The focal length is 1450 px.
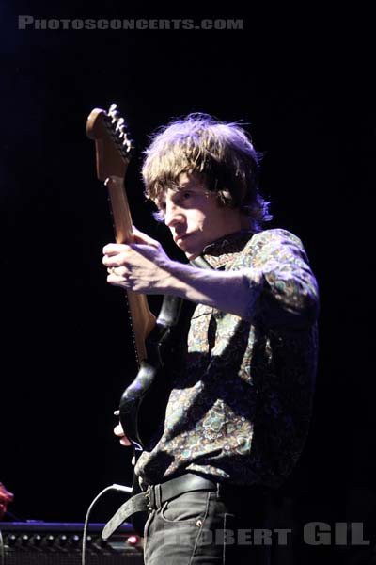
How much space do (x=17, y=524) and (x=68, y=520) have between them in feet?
10.5

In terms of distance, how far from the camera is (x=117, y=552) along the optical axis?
19.2 feet

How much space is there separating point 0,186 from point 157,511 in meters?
6.23

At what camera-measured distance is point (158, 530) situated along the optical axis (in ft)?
10.2

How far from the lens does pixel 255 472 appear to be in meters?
3.03

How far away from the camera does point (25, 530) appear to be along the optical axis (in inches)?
230

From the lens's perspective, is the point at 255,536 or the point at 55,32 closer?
the point at 255,536

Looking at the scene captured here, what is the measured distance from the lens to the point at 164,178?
3.83 meters

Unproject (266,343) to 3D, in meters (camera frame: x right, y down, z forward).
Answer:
(0.18, 0.14, 3.23)

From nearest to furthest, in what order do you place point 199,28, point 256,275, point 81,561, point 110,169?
point 256,275
point 110,169
point 81,561
point 199,28

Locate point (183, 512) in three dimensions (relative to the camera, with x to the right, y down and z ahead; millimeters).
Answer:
(-9, 483, 3039)

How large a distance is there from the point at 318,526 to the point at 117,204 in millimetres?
2773

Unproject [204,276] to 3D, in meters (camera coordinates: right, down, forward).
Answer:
(0.03, -0.01, 2.87)

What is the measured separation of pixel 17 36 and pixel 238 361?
5.88m

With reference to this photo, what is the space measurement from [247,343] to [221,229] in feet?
1.95

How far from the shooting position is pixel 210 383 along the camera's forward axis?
3.16 meters

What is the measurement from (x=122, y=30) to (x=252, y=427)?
5905 mm

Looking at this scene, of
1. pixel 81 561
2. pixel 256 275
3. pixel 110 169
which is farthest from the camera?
pixel 81 561

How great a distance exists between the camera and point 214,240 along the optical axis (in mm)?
3656

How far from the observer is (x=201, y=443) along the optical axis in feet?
10.0

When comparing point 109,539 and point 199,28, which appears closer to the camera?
point 109,539

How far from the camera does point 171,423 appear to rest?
3.17m
